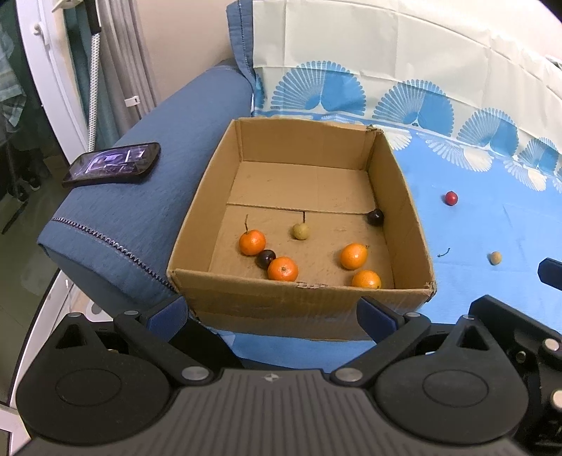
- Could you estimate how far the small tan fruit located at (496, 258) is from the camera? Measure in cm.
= 36.2
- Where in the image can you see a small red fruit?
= (451, 198)
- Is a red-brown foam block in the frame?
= No.
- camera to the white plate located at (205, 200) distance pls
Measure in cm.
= No white plate in this image.
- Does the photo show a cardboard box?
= Yes.
